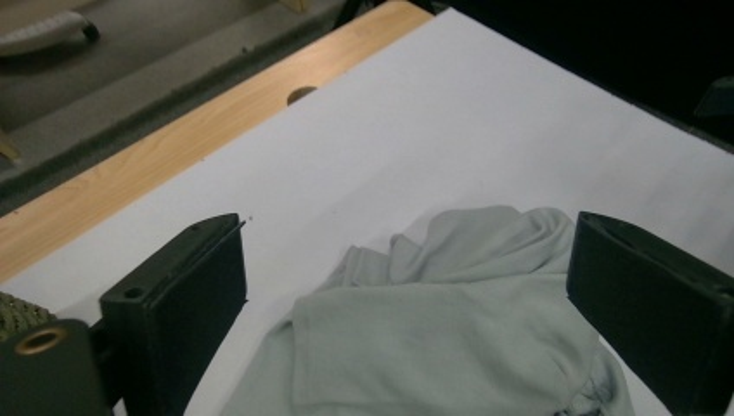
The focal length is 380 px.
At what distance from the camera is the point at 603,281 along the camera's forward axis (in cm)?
8.3

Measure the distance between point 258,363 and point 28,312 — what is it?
17.3 cm

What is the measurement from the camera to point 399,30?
0.522 metres

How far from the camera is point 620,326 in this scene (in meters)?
0.079

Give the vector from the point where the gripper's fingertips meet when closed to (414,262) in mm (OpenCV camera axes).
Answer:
(32, 40, 215)

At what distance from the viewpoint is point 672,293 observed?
0.065 meters

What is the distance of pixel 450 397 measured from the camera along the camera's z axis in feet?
0.897

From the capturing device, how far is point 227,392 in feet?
0.915

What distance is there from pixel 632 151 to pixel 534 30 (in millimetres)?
421

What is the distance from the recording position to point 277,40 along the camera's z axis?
4.613 feet

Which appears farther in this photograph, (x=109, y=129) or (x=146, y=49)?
(x=146, y=49)

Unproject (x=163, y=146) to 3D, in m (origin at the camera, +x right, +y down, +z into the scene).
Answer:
(-0.236, -0.072, 0.433)

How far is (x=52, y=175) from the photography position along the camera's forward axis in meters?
1.124

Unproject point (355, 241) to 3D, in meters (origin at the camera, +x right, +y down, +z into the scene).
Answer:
(-0.010, 0.030, 0.341)

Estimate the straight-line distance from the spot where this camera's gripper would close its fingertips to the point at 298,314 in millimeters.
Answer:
216

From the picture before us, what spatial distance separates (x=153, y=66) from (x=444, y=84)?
130.6cm

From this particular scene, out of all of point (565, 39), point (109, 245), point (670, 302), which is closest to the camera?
point (670, 302)

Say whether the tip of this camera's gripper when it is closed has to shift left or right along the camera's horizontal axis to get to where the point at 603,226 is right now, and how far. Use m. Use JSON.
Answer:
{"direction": "right", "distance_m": 0.043}

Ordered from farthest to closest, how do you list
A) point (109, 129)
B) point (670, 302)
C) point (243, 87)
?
point (109, 129) → point (243, 87) → point (670, 302)

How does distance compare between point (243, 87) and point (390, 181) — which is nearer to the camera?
point (390, 181)

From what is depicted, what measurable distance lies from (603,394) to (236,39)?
60.77 inches

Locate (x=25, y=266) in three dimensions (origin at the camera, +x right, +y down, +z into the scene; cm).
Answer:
(-32.8, 5.5, 35.7)

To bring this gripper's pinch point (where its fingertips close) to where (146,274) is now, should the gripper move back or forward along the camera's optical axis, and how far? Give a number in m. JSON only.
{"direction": "back", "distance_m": 0.048}

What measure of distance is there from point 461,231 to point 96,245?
337 mm

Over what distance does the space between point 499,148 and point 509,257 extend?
0.413 ft

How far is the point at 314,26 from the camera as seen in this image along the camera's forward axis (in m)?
1.447

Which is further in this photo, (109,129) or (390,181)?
(109,129)
